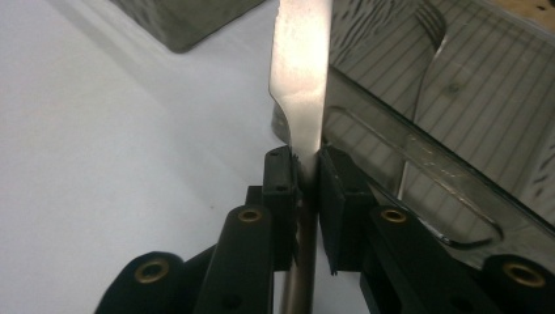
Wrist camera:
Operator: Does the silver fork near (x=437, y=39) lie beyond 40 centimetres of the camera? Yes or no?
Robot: No
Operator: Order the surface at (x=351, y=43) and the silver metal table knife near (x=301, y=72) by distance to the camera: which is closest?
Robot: The silver metal table knife near (x=301, y=72)
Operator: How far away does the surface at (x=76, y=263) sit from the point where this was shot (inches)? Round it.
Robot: Roughly 5 inches
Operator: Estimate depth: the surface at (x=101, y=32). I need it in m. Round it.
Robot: Roughly 0.21 metres
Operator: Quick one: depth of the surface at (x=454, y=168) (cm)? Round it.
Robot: Roughly 10 centimetres
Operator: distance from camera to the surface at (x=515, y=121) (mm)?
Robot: Roughly 210 millimetres
